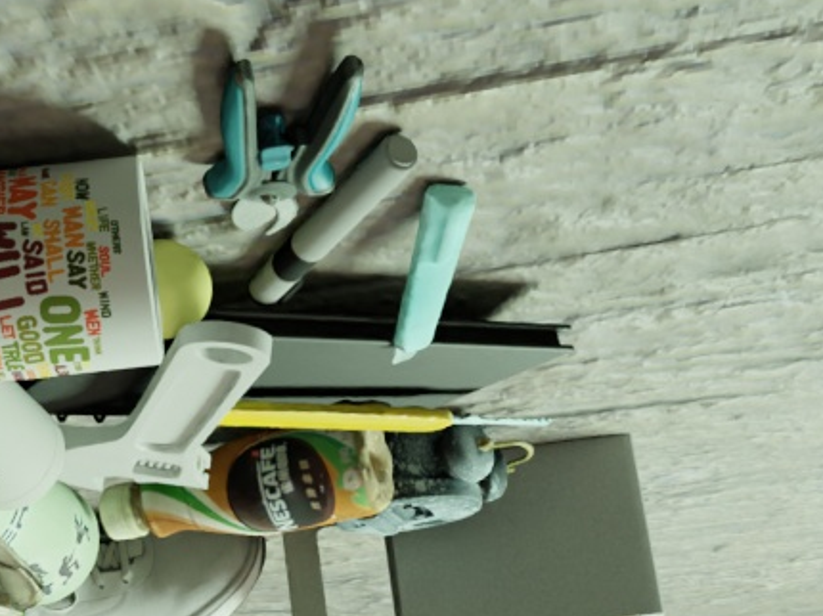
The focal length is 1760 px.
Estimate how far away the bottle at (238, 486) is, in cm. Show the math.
Edge pixels: (100, 495), (393, 482)
True size parallel to the image plane ≈ 16.6 cm
Size in the image = √((393 - 100)² + (495 - 482)²) = 293 px
Distance from the camera = focal length · true size / size in the image = 1760 · 16.6 / 293 = 99.7 cm
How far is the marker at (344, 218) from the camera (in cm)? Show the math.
Edge pixels: (411, 140), (252, 299)
True size parallel to the image plane ≈ 8.9 cm
Size in the image = √((411 - 252)² + (299 - 140)²) = 225 px
Distance from the camera = focal length · true size / size in the image = 1760 · 8.9 / 225 = 69.6 cm
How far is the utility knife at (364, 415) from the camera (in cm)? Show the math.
Edge pixels: (224, 415), (548, 419)
True size parallel to the image plane ≈ 16.1 cm
Size in the image = √((548 - 224)² + (419 - 415)²) = 324 px
Distance from the camera = focal length · true size / size in the image = 1760 · 16.1 / 324 = 87.5 cm
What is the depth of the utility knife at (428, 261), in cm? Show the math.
Edge pixels: (450, 181), (411, 358)
True size parallel to the image plane ≈ 7.6 cm
Size in the image = √((450 - 411)² + (358 - 181)²) = 181 px
Distance from the camera = focal length · true size / size in the image = 1760 · 7.6 / 181 = 73.9 cm
